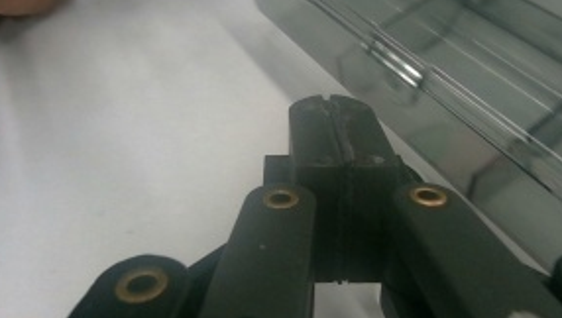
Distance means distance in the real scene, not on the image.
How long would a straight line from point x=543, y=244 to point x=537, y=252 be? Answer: About 0.3 centimeters.
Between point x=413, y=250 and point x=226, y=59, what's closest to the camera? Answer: Point x=413, y=250.
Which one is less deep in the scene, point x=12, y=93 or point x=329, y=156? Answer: Point x=329, y=156.
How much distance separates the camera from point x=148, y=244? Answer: About 14.8 centimeters.
